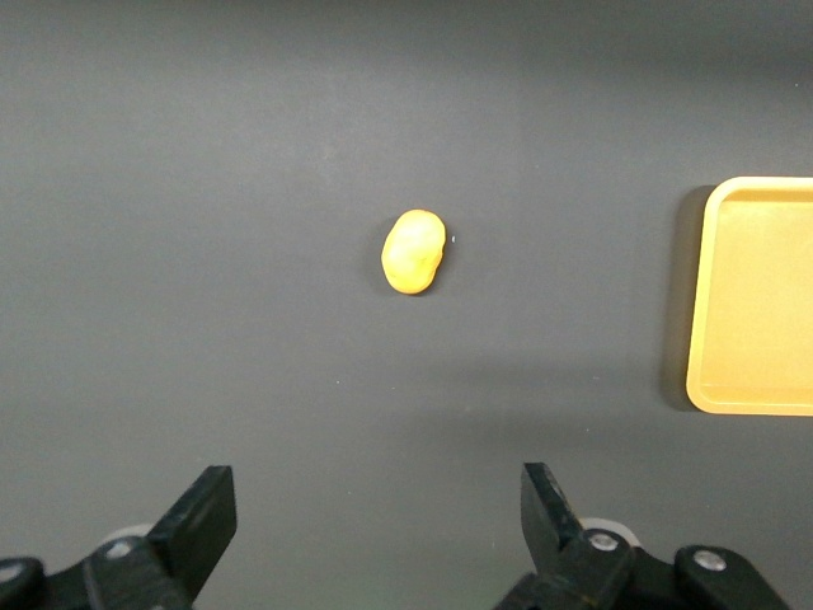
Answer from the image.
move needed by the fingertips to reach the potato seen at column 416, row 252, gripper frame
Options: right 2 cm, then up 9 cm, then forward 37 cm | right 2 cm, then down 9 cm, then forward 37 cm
right 2 cm, then up 9 cm, then forward 37 cm
